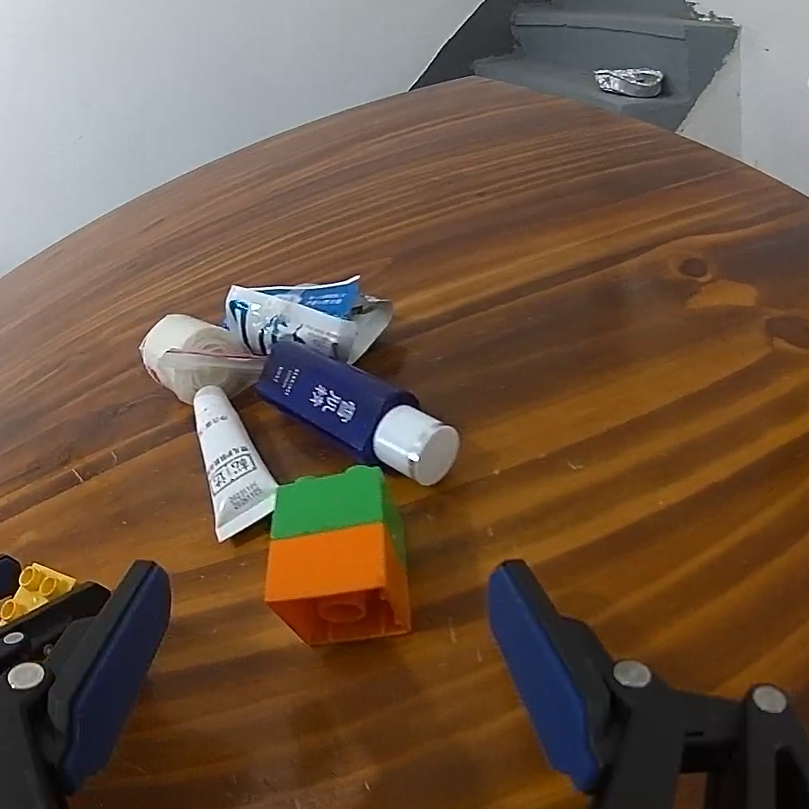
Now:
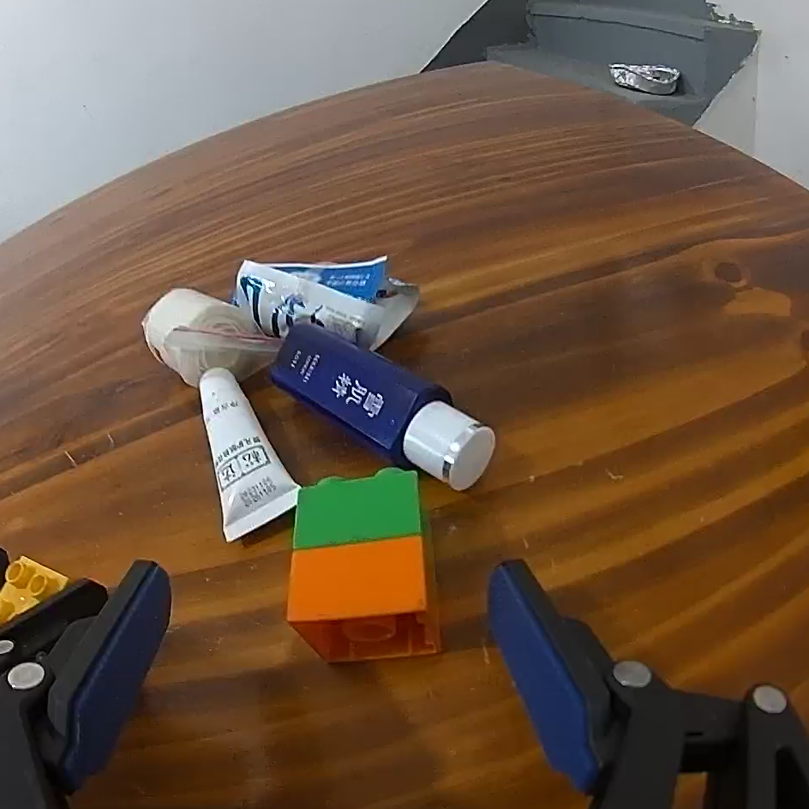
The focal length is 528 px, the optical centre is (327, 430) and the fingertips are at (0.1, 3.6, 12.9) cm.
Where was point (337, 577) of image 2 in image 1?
[308, 563]
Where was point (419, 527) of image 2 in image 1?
[381, 515]
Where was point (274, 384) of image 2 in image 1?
[261, 398]
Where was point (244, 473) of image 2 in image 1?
[233, 479]
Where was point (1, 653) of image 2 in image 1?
[11, 643]
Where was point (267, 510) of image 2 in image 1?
[255, 511]
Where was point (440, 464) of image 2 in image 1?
[405, 461]
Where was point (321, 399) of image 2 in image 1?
[301, 409]
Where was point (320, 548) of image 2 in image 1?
[294, 537]
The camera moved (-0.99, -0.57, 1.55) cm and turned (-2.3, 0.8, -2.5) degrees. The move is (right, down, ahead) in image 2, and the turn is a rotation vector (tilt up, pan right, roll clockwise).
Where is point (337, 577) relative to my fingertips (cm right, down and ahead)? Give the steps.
In image 1: (308, 563)
Lens distortion: small
Corrected for the turn = (308, 563) rotated by (2.3, -0.8, 2.5) degrees = (296, 540)
Parallax in x = 296 − 337 = -41 px
Pixels from centre = 296 − 327 = -31 px
Depth = (focal length × move right − pixels from centre × move ahead) / parallax = (528 × (-0.99) − (-31) × 1.55) / (-41) = (-522.72 − (-48.05)) / (-41) = -474.67 / (-41) = 11.6 cm
Right of the camera = (x − centre x) × depth / focal length = (337 − 327) × 11.6 / 528 = 0.2 cm
Down from the camera = (y − centre y) × depth / focal length = (577 − 430) × 11.6 / 528 = 3.2 cm
From the fingertips = (right, down, depth) − fingertips = (0.2, 3.2, 11.6) − (0.1, 3.6, 12.9) = (0.1, -0.4, -1.3) cm
Between the fingers? yes
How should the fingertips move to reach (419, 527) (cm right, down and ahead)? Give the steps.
In image 1: (381, 515)
Lens distortion: small
Corrected for the turn = (381, 515) rotated by (2.3, -0.8, 2.5) degrees = (370, 495)
Parallax in x = 370 − 419 = -49 px
Pixels from centre = 370 − 327 = 43 px
Depth = (focal length × move right − pixels from centre × move ahead) / parallax = (528 × (-0.99) − 43 × 1.55) / (-49) = (-522.72 − 66.65) / (-49) = -589.37 / (-49) = 12.0 cm
Right of the camera = (x − centre x) × depth / focal length = (419 − 327) × 12.0 / 528 = 2.1 cm
Down from the camera = (y − centre y) × depth / focal length = (527 − 430) × 12.0 / 528 = 2.2 cm
From the fingertips = (right, down, depth) − fingertips = (2.1, 2.2, 12.0) − (0.1, 3.6, 12.9) = (2.0, -1.4, -0.9) cm
Between the fingers? maybe
